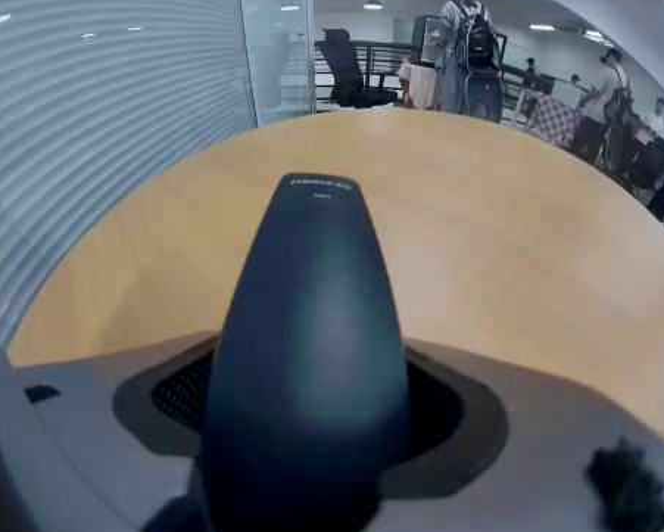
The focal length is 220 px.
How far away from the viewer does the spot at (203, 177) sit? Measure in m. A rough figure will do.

Maybe 0.21 meters.

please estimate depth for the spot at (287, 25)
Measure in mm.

Somewhere near 915 millimeters.

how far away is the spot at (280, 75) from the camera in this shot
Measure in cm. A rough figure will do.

The camera is 100 centimeters from the spot at (280, 75).

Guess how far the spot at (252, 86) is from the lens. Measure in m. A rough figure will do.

Close to 0.70 meters.

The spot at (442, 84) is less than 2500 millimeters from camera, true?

Yes.

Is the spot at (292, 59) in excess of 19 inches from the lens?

Yes.

